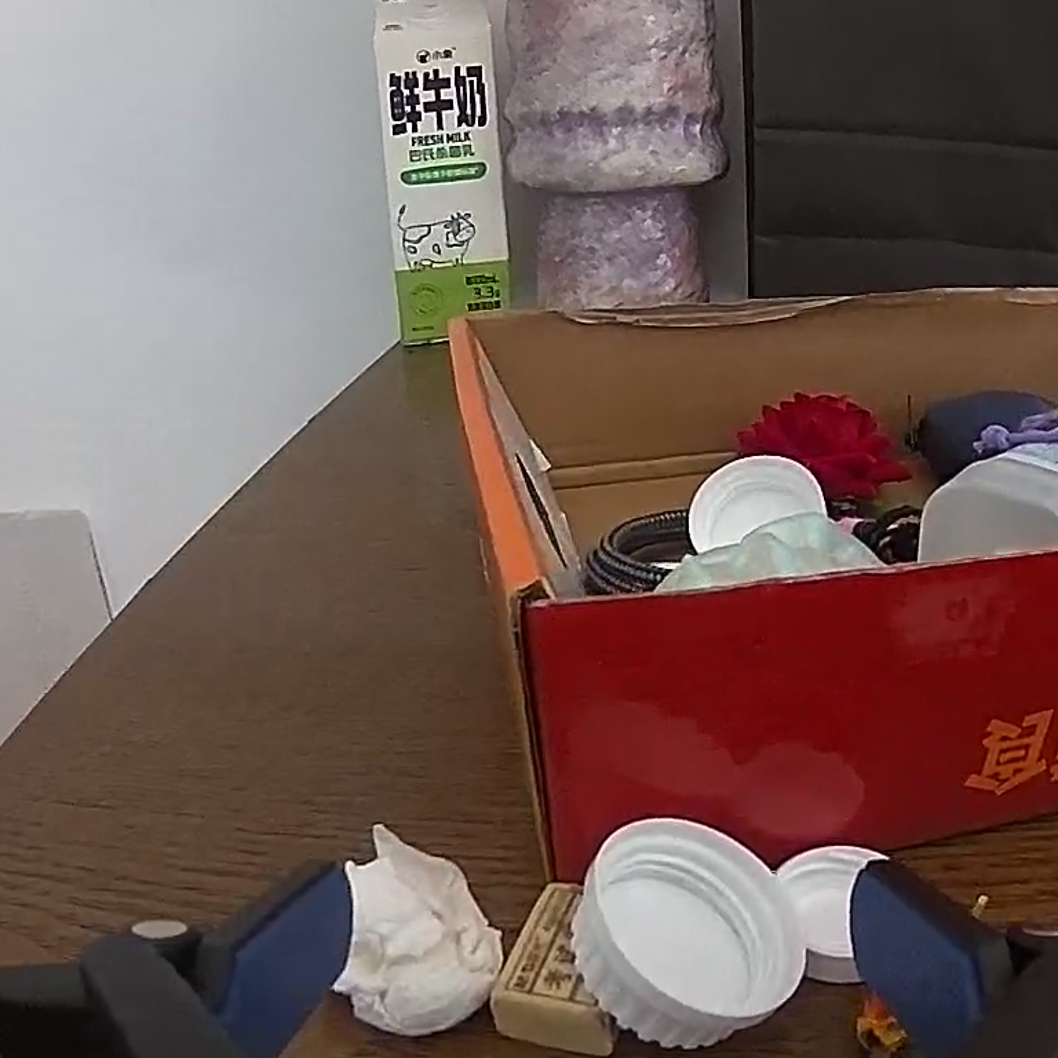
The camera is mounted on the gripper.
The nearer to the camera, of the black paper bag and the large white lid, is the large white lid.
To grasp the large white lid, the gripper must open about 4.0 cm.
The camera sees the tan block at a depth of 17.4 cm.
Of the milk carton and the crumpled tissue, the more distant from the viewpoint is the milk carton.
The distance between the lens and the red cardboard box is 18.7 cm.
